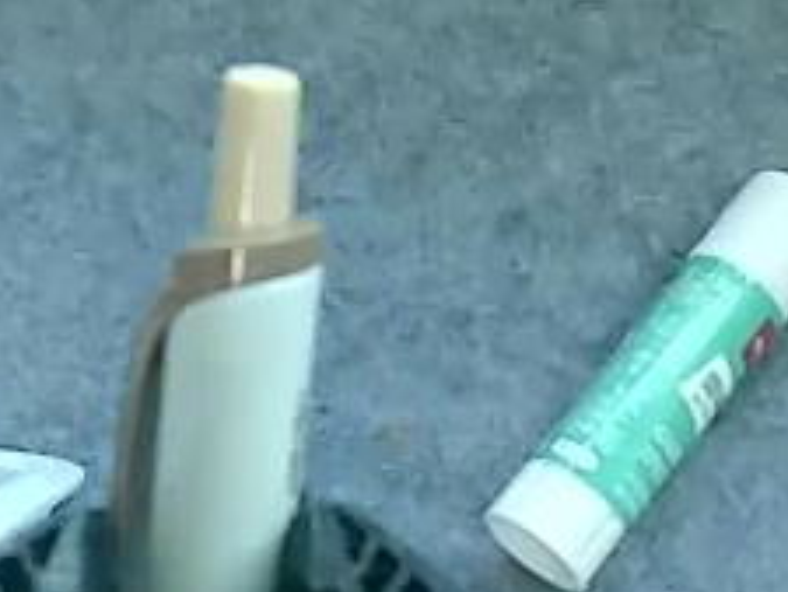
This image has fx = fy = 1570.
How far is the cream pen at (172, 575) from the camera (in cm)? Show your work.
Actual span ~ 1.3 cm
Edge pixels: (117, 570), (274, 587)
Span in pixels = sqrt((274 - 117)**2 + (587 - 570)**2) = 158 px
Distance = focal length * actual span / span in pixels = 1570 * 1.3 / 158 = 12.9 cm
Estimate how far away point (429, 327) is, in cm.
30.5
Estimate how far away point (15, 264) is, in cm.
34.5
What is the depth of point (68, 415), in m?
0.316
